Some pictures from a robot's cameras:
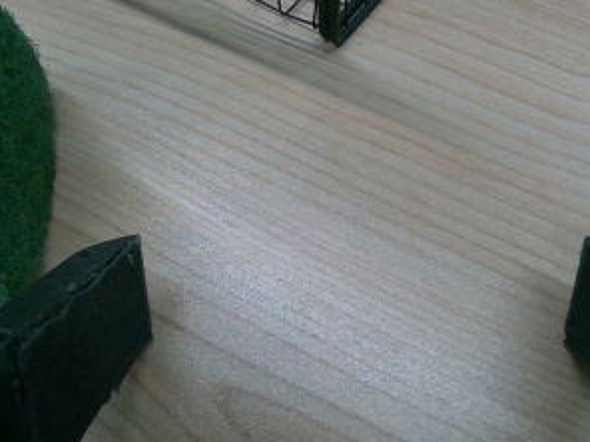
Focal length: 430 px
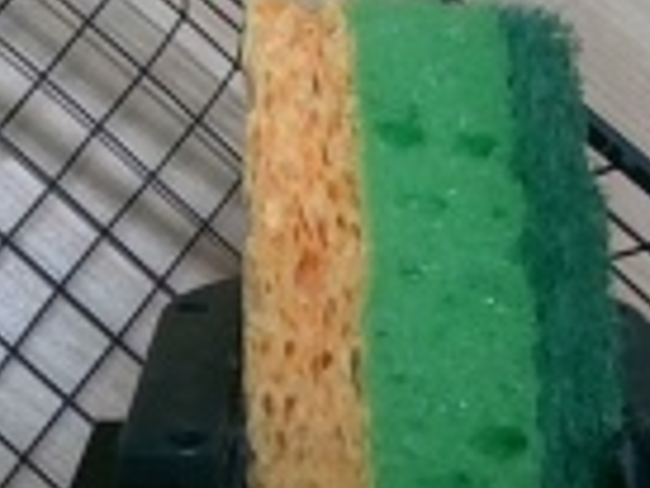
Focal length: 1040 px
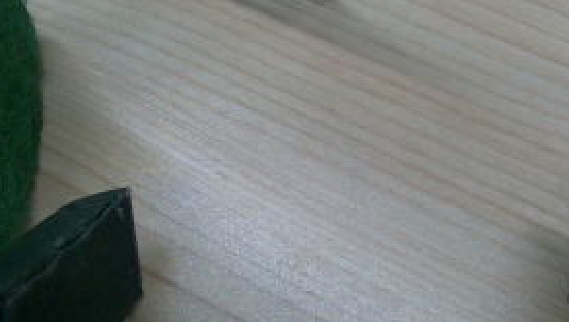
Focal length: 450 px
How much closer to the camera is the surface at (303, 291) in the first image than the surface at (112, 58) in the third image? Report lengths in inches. 1.1 inches
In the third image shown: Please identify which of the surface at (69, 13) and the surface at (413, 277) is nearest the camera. the surface at (413, 277)
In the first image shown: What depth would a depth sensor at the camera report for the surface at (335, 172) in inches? 4.5 inches
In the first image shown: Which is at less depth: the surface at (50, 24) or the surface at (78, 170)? the surface at (78, 170)
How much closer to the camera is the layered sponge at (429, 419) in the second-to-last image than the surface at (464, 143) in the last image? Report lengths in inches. 1.4 inches
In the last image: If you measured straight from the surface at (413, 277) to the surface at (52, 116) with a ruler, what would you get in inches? 3.9 inches
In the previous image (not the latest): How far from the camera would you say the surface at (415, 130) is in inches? 3.2 inches
